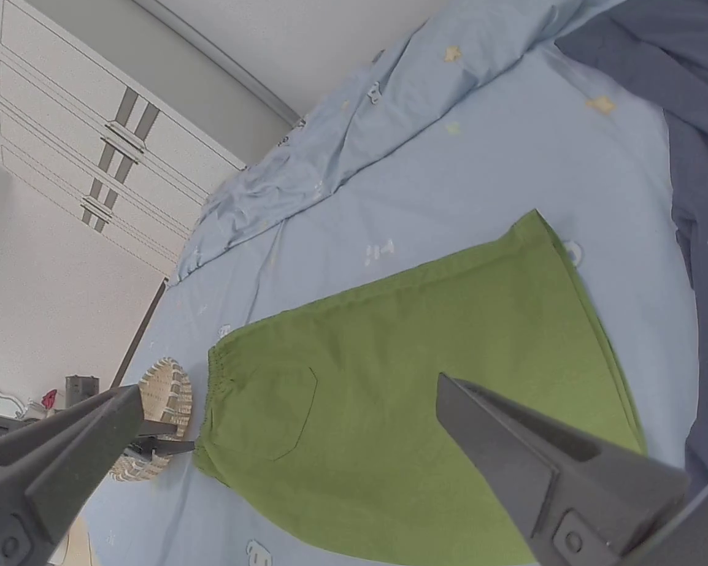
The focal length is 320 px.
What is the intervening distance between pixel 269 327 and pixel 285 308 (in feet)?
0.325

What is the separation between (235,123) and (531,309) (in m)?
1.480

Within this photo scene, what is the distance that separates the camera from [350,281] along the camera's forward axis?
1.499ft

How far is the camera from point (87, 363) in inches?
93.68

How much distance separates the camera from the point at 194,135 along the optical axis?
1.176 metres

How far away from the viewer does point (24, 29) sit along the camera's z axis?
2.024 feet

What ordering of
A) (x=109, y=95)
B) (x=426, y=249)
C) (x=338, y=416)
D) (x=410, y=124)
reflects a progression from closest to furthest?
1. (x=338, y=416)
2. (x=426, y=249)
3. (x=410, y=124)
4. (x=109, y=95)

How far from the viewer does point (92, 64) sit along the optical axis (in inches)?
32.97

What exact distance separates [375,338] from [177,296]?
1.022 m

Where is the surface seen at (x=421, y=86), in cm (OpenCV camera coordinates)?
(13.2, -33.6, 50.0)

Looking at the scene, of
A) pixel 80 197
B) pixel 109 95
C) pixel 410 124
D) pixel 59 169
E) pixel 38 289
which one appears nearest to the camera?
pixel 410 124

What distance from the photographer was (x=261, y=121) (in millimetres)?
1458

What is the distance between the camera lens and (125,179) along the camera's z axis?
4.669 feet

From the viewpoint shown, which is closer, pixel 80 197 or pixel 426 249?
pixel 426 249

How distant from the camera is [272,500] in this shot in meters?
0.284

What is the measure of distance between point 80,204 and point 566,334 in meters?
2.571

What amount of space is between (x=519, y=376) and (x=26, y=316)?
3.577 metres

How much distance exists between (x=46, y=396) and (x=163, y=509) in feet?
9.907

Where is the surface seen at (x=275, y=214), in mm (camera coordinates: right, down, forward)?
(-191, -167, 757)

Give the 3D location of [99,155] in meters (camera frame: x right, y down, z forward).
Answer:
(-1.372, -0.671, 1.275)

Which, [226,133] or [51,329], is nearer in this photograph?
[226,133]

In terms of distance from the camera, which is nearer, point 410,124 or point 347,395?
point 347,395

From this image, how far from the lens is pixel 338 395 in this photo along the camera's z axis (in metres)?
0.348
